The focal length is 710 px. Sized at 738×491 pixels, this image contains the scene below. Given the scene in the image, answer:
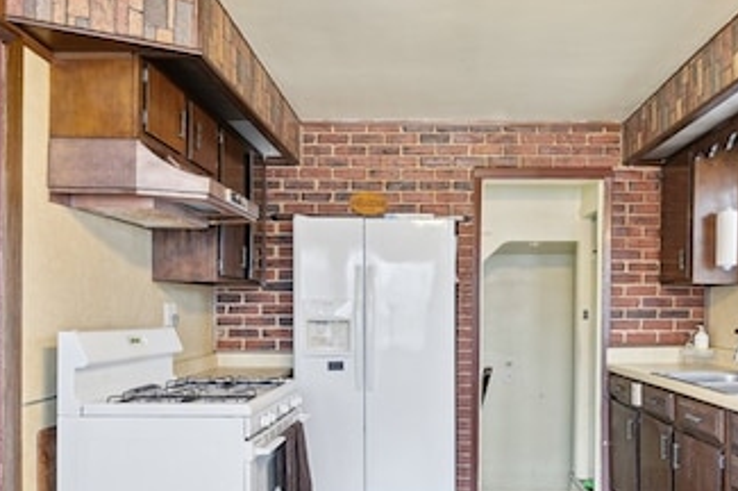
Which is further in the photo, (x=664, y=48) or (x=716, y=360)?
(x=716, y=360)

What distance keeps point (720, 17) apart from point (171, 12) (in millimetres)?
2060

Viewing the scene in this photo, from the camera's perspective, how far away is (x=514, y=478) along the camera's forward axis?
16.8 feet

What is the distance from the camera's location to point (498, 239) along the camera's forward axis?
16.2 feet

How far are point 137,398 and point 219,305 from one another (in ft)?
6.13

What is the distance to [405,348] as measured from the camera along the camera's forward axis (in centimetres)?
389

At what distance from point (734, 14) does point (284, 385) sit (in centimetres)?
235

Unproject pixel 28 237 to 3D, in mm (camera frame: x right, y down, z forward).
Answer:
(-1094, -13, 2432)

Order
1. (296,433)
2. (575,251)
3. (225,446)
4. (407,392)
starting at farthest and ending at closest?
(575,251), (407,392), (296,433), (225,446)

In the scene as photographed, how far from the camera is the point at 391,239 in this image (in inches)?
154

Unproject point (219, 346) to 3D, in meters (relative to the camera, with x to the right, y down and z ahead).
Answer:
(-0.91, 0.64, 4.42)

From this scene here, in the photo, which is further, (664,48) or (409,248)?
(409,248)

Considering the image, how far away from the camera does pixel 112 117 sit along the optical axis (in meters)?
2.61

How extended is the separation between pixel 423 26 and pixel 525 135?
1575 mm

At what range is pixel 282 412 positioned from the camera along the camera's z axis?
9.35 ft

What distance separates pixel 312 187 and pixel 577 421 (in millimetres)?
2375

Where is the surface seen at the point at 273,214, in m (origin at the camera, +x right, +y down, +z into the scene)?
(-0.57, -0.17, 4.46)

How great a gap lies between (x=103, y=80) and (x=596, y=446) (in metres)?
3.40

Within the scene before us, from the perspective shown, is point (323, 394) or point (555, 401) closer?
point (323, 394)

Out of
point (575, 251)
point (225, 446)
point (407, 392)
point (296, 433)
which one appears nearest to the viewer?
point (225, 446)

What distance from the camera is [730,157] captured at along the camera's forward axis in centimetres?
364

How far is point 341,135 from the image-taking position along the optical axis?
4450 millimetres

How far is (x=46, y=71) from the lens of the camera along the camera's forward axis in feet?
8.64
